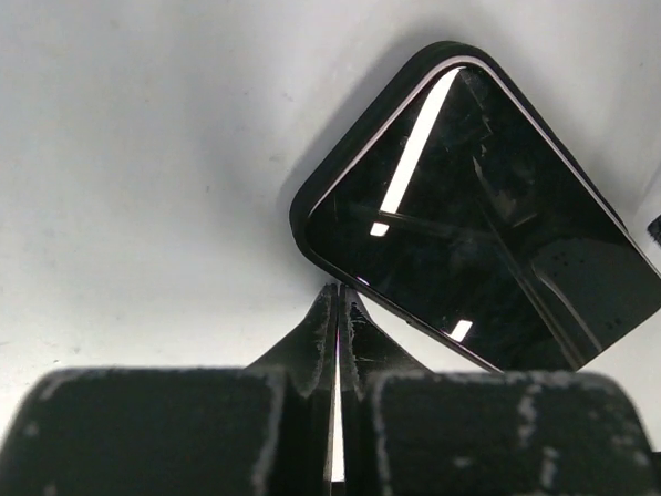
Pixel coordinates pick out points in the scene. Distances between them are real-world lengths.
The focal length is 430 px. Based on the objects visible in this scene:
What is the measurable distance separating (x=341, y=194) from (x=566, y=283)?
0.094 metres

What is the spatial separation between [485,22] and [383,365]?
0.096 meters

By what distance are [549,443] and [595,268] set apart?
0.478ft

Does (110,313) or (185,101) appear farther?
(110,313)

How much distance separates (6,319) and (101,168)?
53mm

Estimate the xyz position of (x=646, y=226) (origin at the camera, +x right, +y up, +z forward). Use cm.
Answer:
(12.7, 0.9, 16.8)

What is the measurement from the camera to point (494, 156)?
120 millimetres

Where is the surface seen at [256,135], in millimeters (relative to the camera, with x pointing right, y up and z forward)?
(-20, 30, 116)

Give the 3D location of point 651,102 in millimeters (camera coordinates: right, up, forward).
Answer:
(108, 49, 140)

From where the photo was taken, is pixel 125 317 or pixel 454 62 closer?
pixel 454 62

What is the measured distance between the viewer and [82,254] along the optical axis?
12.0cm

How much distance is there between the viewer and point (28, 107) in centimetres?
10.1

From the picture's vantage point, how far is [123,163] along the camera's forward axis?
0.112 meters

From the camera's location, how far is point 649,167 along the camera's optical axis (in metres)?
0.154

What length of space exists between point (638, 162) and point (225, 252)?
0.485 ft

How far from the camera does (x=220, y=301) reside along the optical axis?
13.7cm

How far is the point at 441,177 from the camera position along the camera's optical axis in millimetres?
120

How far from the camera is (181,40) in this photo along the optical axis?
101mm

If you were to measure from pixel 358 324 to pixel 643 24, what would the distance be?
12.5 centimetres

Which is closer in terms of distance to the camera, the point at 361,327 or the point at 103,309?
the point at 361,327

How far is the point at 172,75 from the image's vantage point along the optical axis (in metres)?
0.105
